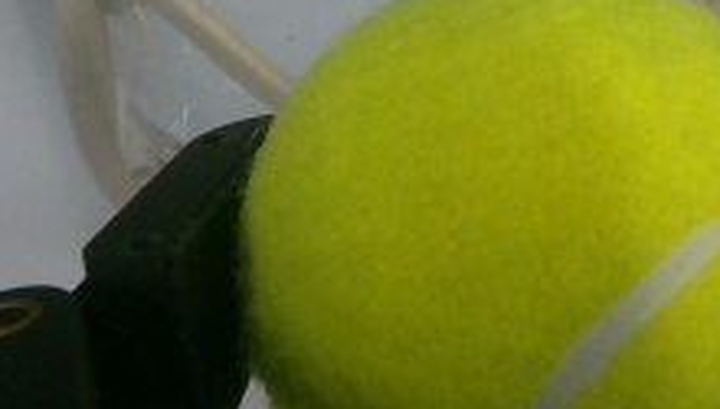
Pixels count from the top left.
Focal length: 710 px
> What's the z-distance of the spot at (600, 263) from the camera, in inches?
Looks like 2.4 in.
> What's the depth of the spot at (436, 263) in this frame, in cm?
That's 6.6 cm.
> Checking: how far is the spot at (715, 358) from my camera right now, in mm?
That's 61 mm.
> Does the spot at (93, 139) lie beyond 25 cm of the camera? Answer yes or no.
no
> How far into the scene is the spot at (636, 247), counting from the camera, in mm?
61 mm or so.
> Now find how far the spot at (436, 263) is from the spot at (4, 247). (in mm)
304 mm
